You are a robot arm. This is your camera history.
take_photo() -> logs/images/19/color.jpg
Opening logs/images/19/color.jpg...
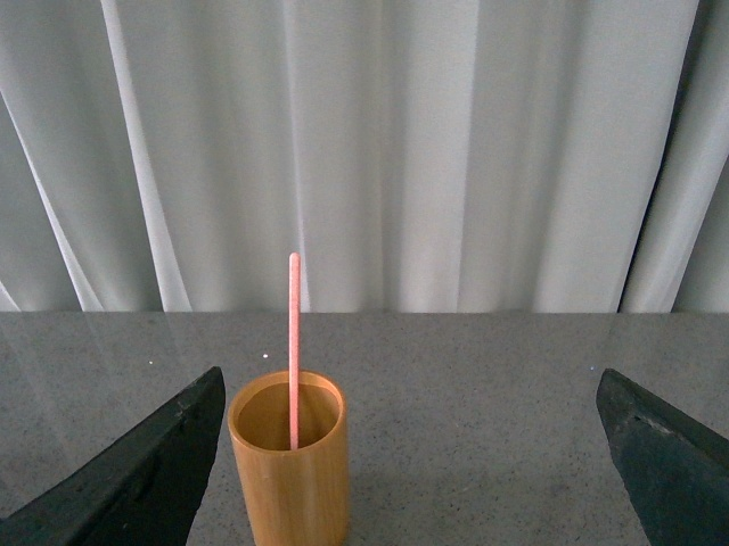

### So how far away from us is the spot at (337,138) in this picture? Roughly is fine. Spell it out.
Five hundred twenty millimetres

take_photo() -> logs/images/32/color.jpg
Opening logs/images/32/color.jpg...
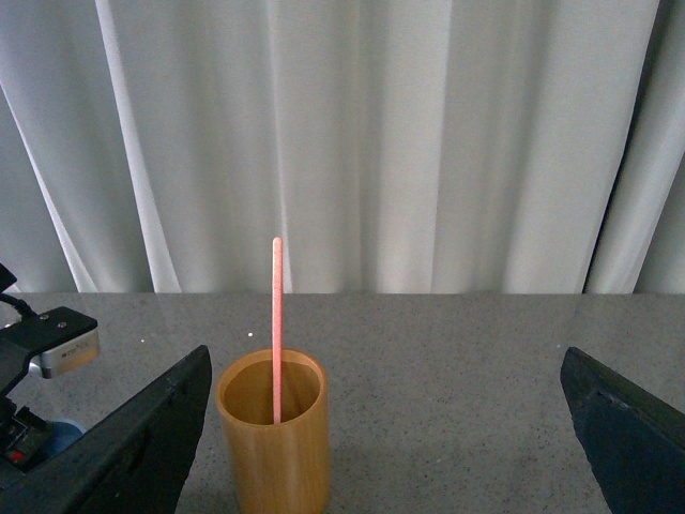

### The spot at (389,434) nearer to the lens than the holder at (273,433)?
No

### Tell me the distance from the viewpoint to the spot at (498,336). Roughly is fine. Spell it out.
Five hundred forty-nine millimetres

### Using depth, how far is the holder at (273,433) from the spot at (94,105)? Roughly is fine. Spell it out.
Four hundred ninety-six millimetres

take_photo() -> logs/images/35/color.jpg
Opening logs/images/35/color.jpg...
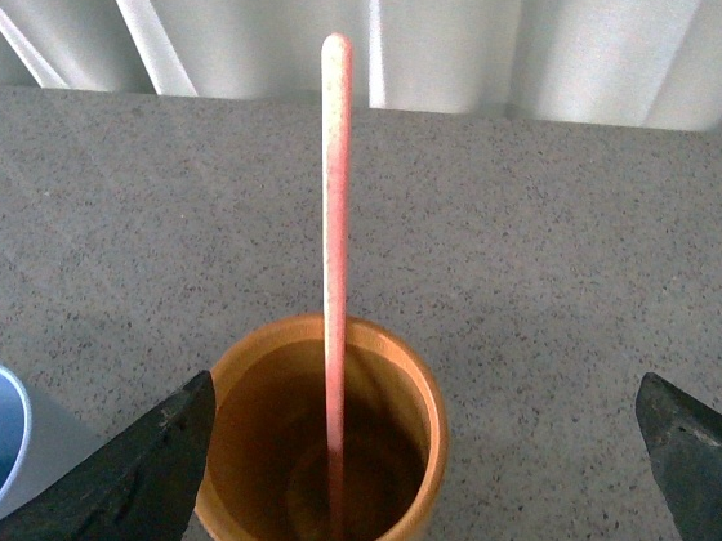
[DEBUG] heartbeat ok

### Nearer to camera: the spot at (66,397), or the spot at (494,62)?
The spot at (66,397)

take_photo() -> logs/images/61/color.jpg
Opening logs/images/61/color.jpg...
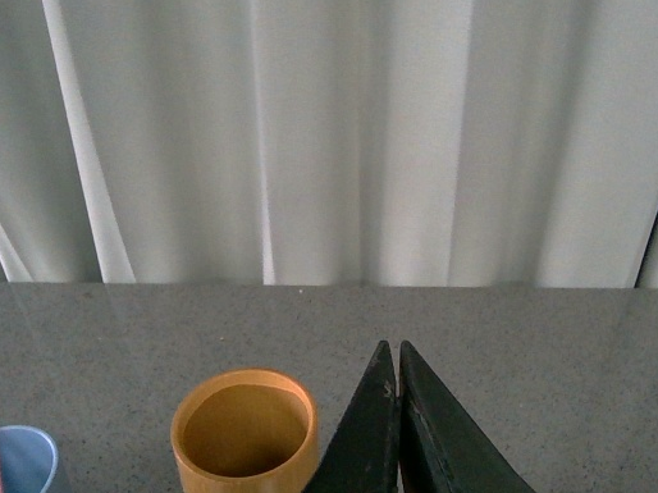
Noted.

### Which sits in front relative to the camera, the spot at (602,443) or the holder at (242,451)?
The holder at (242,451)

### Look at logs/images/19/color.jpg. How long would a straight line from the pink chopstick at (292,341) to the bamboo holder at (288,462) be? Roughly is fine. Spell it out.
Eighty-seven millimetres

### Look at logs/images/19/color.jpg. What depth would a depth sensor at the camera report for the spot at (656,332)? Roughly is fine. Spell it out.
Five hundred ninety-three millimetres

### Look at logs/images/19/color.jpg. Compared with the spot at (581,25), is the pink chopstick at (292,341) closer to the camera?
Yes

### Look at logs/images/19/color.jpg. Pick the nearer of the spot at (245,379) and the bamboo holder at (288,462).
The bamboo holder at (288,462)

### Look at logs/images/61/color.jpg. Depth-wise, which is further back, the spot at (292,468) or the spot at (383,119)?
The spot at (383,119)

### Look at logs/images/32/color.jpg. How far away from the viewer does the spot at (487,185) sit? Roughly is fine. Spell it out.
Five hundred sixty-four millimetres

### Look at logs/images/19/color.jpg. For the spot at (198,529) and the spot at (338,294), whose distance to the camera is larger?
The spot at (338,294)

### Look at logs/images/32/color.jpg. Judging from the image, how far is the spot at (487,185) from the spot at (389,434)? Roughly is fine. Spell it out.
Three hundred forty millimetres

